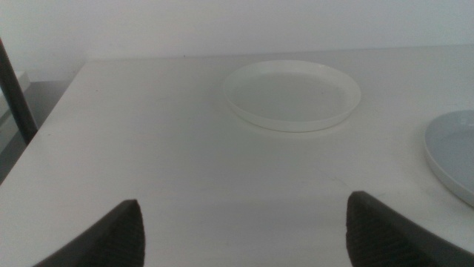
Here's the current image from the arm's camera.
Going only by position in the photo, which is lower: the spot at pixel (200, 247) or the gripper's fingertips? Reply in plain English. In the photo, the spot at pixel (200, 247) appears lower than the gripper's fingertips.
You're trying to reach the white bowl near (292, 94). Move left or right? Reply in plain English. In this image, the white bowl near (292, 94) sits on the gripper's right.
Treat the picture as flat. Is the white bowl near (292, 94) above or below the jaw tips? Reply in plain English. In the picture, the white bowl near (292, 94) is above the jaw tips.
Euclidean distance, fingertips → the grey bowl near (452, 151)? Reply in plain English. The separation between the fingertips and the grey bowl near (452, 151) measures 0.336 metres.
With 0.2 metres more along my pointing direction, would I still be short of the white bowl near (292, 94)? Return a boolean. True
